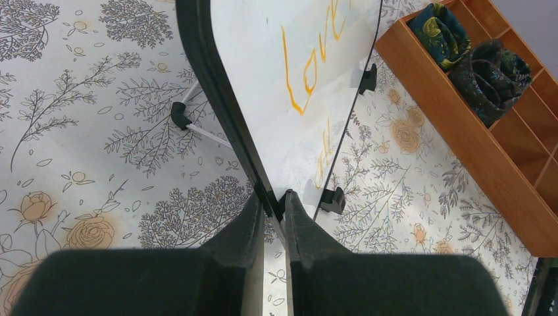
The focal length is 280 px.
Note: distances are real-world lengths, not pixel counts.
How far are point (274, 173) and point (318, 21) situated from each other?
0.245 feet

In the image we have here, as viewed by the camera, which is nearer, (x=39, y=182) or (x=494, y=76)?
(x=39, y=182)

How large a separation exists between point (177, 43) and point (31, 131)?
13.9 centimetres

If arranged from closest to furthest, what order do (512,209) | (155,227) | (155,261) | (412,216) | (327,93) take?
(155,261)
(327,93)
(155,227)
(412,216)
(512,209)

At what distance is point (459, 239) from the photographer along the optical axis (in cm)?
32.2

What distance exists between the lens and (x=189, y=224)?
0.713 ft

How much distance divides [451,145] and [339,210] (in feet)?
0.713

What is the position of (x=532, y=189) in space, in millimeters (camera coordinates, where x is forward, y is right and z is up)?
(325, 293, -33)

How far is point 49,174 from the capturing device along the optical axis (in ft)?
0.636

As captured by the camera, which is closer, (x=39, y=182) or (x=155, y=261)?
(x=155, y=261)

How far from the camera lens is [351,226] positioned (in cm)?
27.3

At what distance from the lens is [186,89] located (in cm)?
25.5

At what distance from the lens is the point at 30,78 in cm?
21.0

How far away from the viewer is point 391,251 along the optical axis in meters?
0.280

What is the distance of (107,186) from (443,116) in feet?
1.236

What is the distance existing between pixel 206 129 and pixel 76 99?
10.1 cm

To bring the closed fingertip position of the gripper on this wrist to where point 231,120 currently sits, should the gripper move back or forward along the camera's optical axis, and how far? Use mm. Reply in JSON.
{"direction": "back", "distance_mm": 65}

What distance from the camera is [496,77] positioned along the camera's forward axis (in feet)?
1.194

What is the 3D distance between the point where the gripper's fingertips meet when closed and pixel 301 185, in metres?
0.024

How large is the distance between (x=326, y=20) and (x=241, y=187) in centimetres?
14.9

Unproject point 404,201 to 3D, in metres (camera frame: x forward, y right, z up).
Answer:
(0.310, 0.136, -0.044)

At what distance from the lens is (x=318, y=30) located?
135 mm

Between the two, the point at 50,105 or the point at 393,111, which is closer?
the point at 50,105

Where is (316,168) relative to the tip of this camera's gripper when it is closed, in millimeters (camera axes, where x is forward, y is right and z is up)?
(47, 27, 14)

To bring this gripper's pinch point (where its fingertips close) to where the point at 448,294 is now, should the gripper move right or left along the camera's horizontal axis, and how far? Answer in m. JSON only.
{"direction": "right", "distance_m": 0.021}

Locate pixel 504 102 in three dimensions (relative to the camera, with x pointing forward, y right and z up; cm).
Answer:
(34.1, 27.3, 7.1)

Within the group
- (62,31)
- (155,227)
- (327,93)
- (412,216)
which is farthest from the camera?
(412,216)
